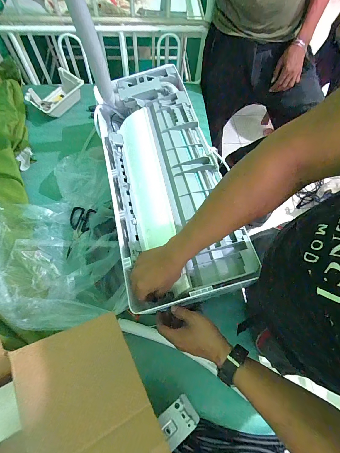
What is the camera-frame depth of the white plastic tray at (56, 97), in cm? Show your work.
Edges: (28, 88), (65, 112)
Actual size across the view ≈ 17.5 cm
Apparent size = √((65 − 28)² + (112 − 88)²) = 44 px
Focal length ≈ 230 px
Distance = focal length × actual size ÷ apparent size = 230 × 17.5 ÷ 44 = 91.5 cm
